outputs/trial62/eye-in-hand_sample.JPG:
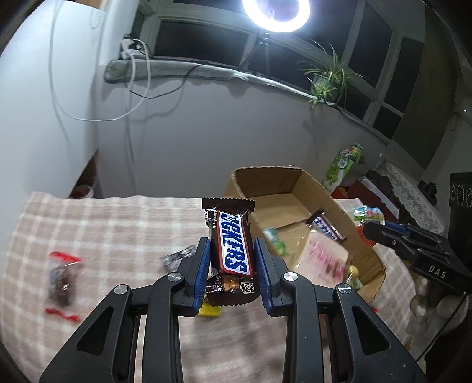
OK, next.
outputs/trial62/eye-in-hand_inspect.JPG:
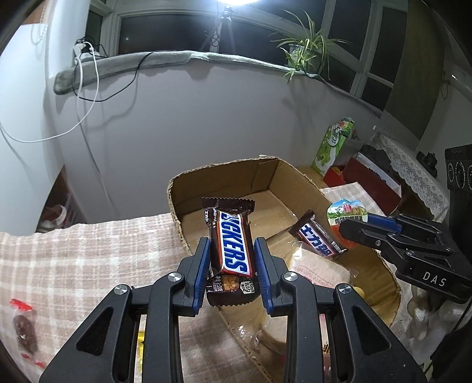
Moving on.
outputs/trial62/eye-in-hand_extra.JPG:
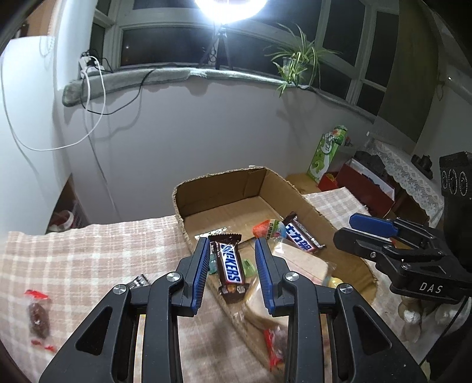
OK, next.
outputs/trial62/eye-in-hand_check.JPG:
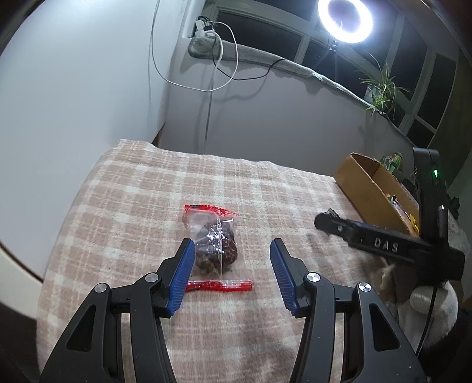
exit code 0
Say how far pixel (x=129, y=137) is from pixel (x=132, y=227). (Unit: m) distance from pixel (x=129, y=137) to pixel (x=132, y=227) is roughly 0.233 m
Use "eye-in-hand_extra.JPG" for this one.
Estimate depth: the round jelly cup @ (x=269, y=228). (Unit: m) From the look of it, the round jelly cup @ (x=269, y=228) is 0.242 m from the camera.
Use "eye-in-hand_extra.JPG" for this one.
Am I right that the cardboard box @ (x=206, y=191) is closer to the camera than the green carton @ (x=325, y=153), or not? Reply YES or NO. YES
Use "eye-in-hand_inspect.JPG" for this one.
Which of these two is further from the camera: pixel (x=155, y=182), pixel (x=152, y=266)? Given pixel (x=155, y=182) and pixel (x=152, y=266), the farther one from the lens is pixel (x=155, y=182).
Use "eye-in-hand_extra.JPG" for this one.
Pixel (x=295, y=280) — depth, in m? From the look of it, pixel (x=295, y=280) is 0.073 m from the camera.
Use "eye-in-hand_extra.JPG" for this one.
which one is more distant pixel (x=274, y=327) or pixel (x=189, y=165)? Seen from the camera, of pixel (x=274, y=327) and pixel (x=189, y=165) the further one is pixel (x=189, y=165).
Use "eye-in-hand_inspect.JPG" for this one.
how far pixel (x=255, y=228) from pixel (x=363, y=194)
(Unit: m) The distance of pixel (x=255, y=228) from pixel (x=363, y=194) is about 0.296 m.
